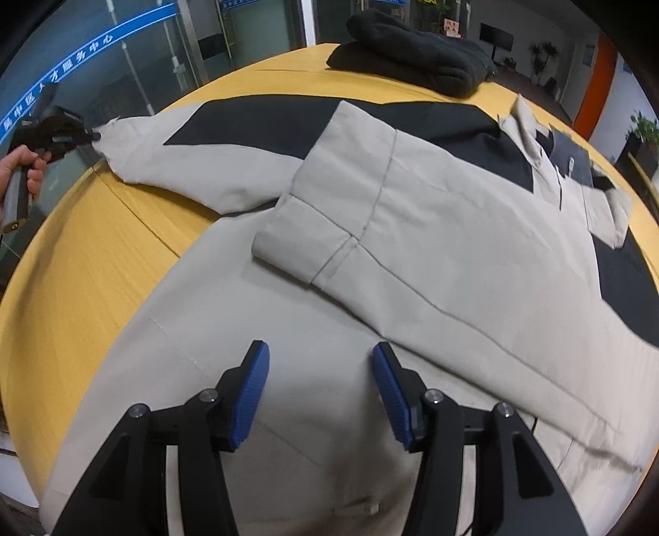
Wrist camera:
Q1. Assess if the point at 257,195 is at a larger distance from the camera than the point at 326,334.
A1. Yep.

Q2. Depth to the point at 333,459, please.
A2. ~9.5 cm.

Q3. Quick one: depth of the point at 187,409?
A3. ~6.7 cm.

